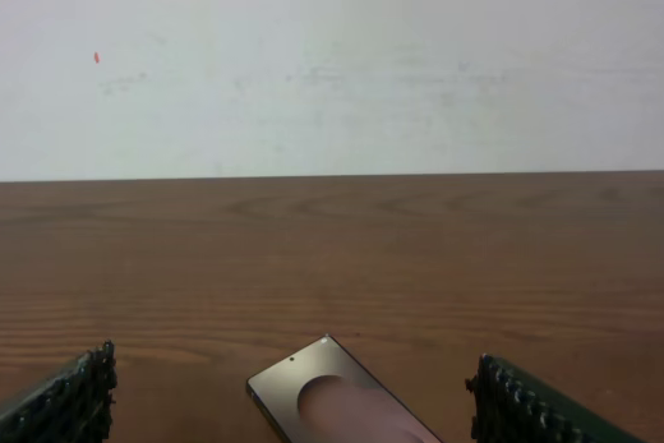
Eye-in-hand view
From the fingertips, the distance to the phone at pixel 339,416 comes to 20 cm.
